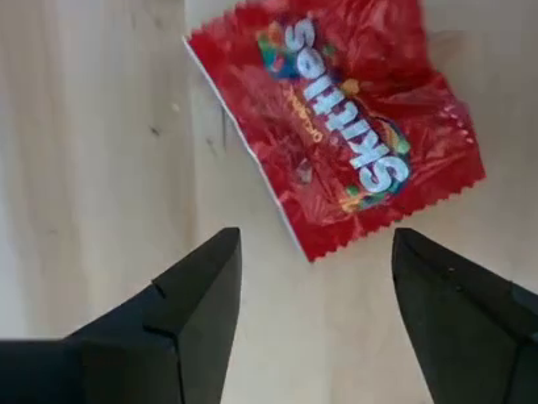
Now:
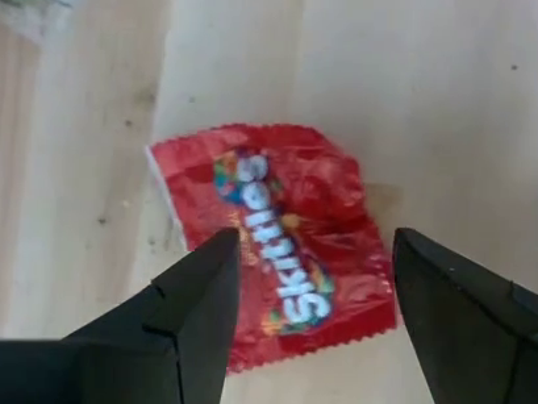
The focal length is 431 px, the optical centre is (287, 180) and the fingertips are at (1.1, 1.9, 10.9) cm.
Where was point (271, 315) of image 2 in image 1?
[348, 190]
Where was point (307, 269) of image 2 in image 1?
[377, 130]
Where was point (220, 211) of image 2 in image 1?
[274, 91]
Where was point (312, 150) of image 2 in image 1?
out of view
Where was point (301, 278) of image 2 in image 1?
[373, 142]
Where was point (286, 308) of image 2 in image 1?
[362, 179]
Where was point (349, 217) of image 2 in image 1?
[412, 71]
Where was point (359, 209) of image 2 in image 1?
[422, 62]
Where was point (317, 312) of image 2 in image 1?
[395, 176]
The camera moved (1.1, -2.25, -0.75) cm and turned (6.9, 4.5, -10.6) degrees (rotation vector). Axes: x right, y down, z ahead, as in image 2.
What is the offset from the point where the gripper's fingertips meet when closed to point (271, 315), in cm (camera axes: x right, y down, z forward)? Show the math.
In image 1: (348, 190)
Lens distortion: small
With the camera's turn undone = (348, 190) rotated by (-6.9, -4.5, 10.6) degrees = (307, 250)
Parallax in y = 250 - 315 = -65 px
Pixels from centre = 250 - 180 = 70 px
Depth = (focal length * move down - pixels from centre * move ahead) / parallax = (431 * (-2.25) - 70 * (-0.75)) / (-65) = (-969.75 - (-52.5)) / (-65) = -917.25 / (-65) = 14.1 cm
Right of the camera = (x - centre x) * depth / focal length = (271 - 287) * 14.1 / 431 = -0.5 cm
Down from the camera = (y - centre y) * depth / focal length = (315 - 180) * 14.1 / 431 = 4.4 cm
Offset = (right, down, depth) - fingertips = (-0.5, 4.4, 14.1) - (1.1, 1.9, 10.9) = (-1.6, 2.5, 3.2) cm
Is that point where the fingertips would close? no
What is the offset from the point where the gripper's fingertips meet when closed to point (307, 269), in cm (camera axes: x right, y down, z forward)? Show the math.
In image 1: (377, 130)
Lens distortion: small
With the camera's turn undone = (377, 130) rotated by (-6.9, -4.5, 10.6) degrees = (345, 196)
Parallax in y = 196 - 269 = -73 px
Pixels from centre = 196 - 180 = 16 px
Depth = (focal length * move down - pixels from centre * move ahead) / parallax = (431 * (-2.25) - 16 * (-0.75)) / (-73) = (-969.75 - (-12)) / (-73) = -957.75 / (-73) = 13.1 cm
Right of the camera = (x - centre x) * depth / focal length = (307 - 287) * 13.1 / 431 = 0.6 cm
Down from the camera = (y - centre y) * depth / focal length = (269 - 180) * 13.1 / 431 = 2.7 cm
Offset = (right, down, depth) - fingertips = (0.6, 2.7, 13.1) - (1.1, 1.9, 10.9) = (-0.5, 0.8, 2.2) cm
Is that point where the fingertips would close? no
